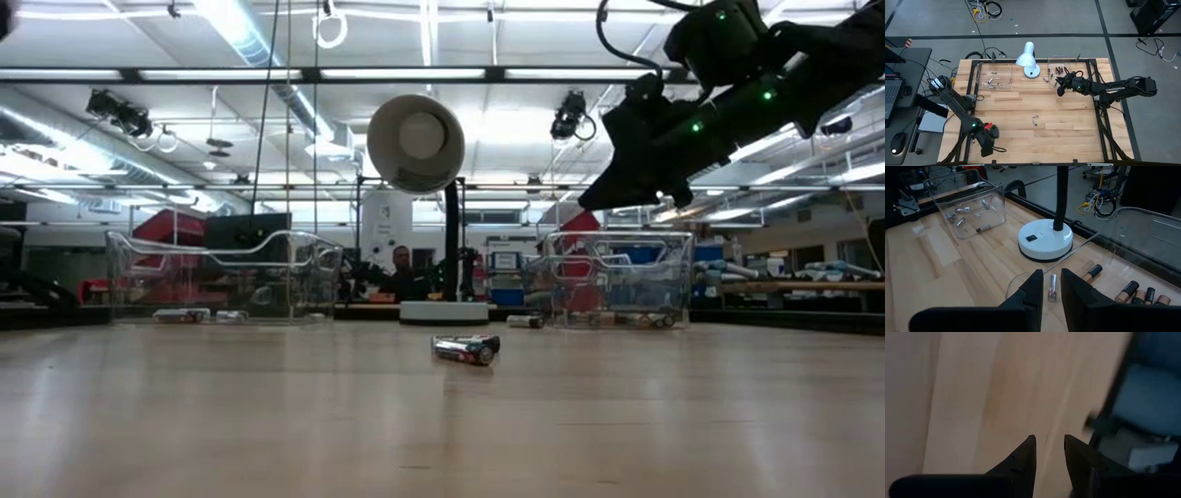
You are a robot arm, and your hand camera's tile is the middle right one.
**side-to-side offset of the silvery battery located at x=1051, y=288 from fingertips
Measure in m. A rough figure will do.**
right 0.02 metres

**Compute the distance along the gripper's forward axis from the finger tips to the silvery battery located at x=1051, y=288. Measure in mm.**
~120 millimetres

